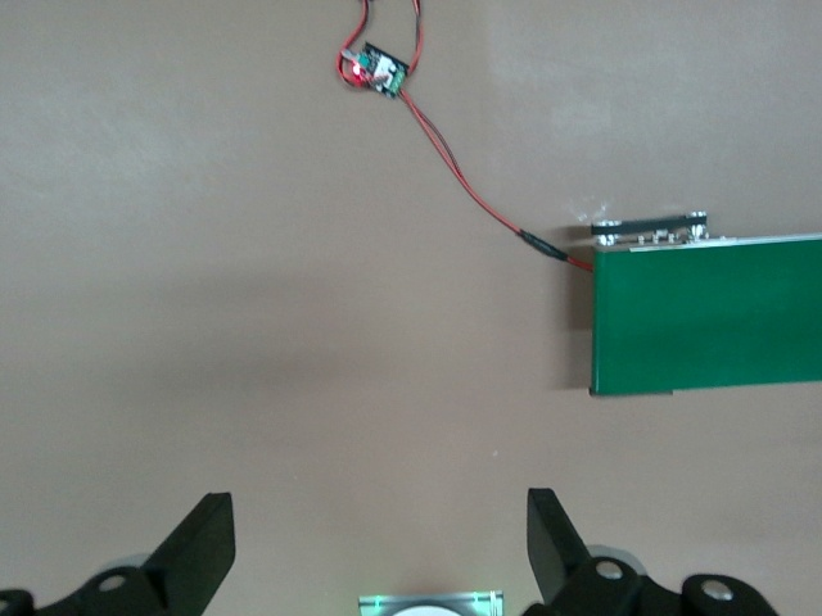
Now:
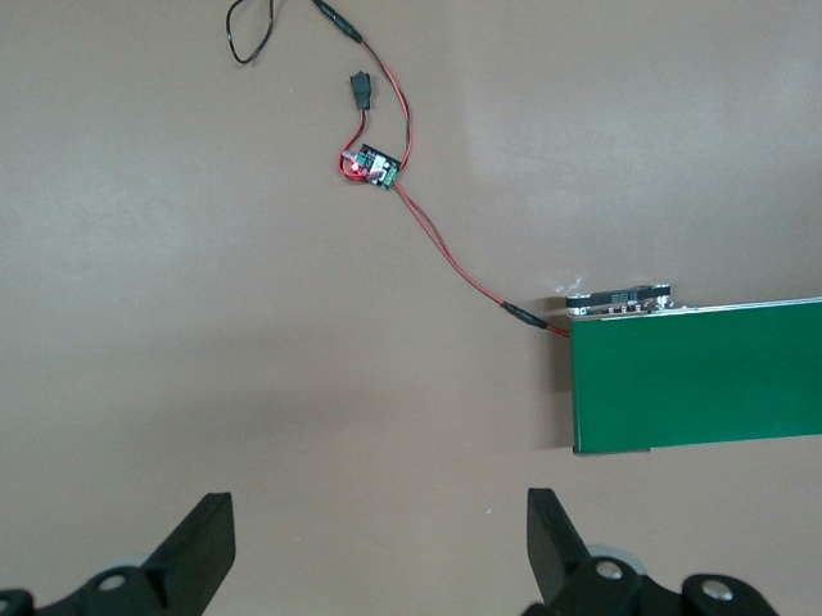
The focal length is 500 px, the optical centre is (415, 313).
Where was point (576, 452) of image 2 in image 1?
[592, 394]
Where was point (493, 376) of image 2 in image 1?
[506, 312]
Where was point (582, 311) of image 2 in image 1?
[609, 240]
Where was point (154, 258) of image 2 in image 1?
[129, 174]
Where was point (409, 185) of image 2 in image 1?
[417, 93]
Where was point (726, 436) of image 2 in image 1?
[755, 380]
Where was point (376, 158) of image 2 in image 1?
[381, 60]
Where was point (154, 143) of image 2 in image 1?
[122, 35]
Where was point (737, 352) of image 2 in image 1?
[778, 288]
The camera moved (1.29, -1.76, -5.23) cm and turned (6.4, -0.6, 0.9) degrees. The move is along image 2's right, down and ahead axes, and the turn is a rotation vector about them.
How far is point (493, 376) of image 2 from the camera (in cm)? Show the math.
Match in image 1: (506, 312)
Lens distortion: small
Without the rotation = (506, 312) rotated by (-6.4, 0.6, -0.9) degrees = (512, 367)
Shift in x = 512 - 493 = 19 px
Pixels from centre = 512 - 415 = 97 px
Depth = (focal length * move right - pixels from centre * move ahead) / shift = (500 * 1.29 - 97 * (-5.23)) / 19 = (645 - (-507.31)) / 19 = 1152.31 / 19 = 60.6 cm
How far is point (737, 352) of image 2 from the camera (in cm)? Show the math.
Match in image 1: (778, 288)
Lens distortion: small
Without the rotation = (778, 288) rotated by (-6.4, 0.6, -0.9) degrees = (786, 338)
Shift in x = 786 - 737 = 49 px
Pixels from centre = 786 - 415 = 371 px
Depth = (focal length * move right - pixels from centre * move ahead) / shift = (500 * 1.29 - 371 * (-5.23)) / 49 = (645 - (-1940.33)) / 49 = 2585.33 / 49 = 52.8 cm
